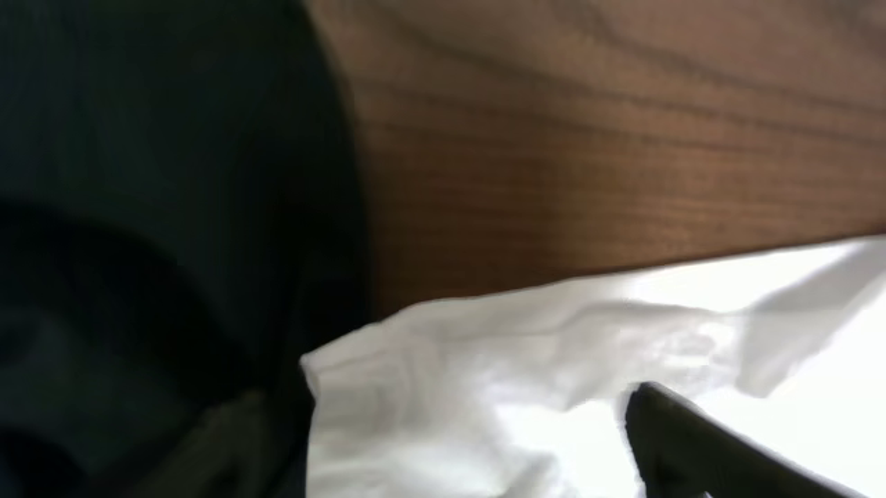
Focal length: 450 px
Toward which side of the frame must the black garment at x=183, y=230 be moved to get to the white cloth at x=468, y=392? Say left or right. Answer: right
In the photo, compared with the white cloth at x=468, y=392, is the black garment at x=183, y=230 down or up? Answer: up
